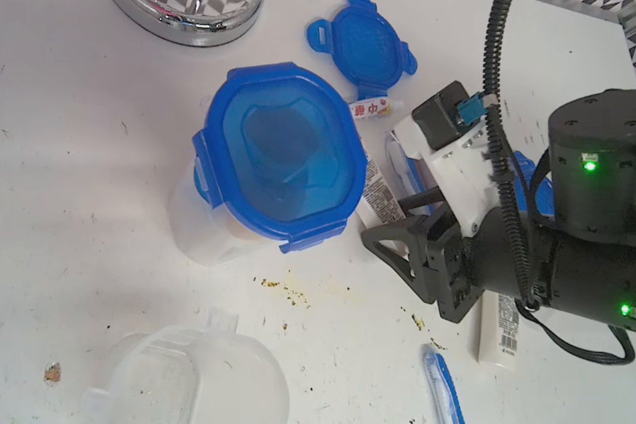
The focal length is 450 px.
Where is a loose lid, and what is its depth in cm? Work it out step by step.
Position in the image: (362, 43)
Edges: (335, 16), (392, 86)
Apparent span = √((392 − 335)² + (86 − 16)²) = 90 px
Actual span ≈ 8.7 cm
Depth = focal length × actual span / apparent span = 450 × 8.7 / 90 = 43.5 cm
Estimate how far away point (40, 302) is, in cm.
28.8
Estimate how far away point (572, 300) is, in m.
0.27
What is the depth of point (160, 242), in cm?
33.0
